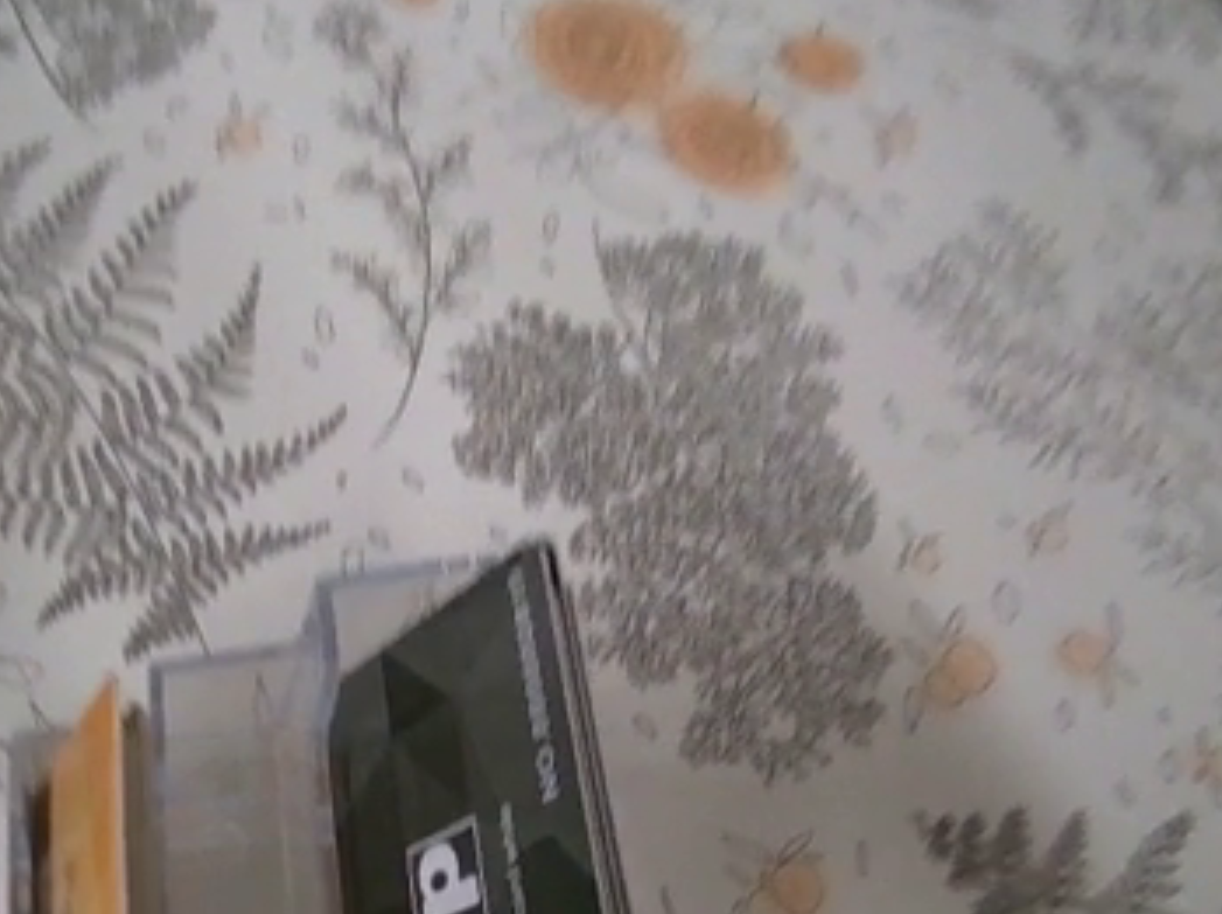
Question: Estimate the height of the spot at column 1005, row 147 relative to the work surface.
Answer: about 0.0in

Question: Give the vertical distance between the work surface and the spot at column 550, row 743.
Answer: about 4.4in

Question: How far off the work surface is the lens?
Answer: about 9.9in

